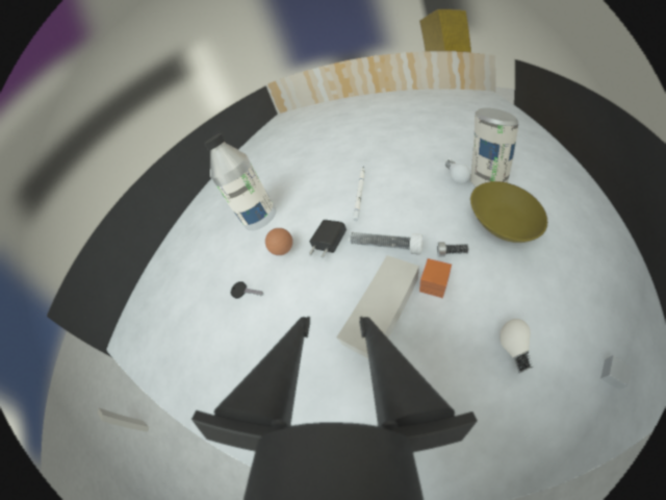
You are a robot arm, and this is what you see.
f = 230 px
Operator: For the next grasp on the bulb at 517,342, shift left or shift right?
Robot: right
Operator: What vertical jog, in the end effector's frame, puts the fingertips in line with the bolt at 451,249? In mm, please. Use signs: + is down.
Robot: -19
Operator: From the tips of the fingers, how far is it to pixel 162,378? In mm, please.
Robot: 300
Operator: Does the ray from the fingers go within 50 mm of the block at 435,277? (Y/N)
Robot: N
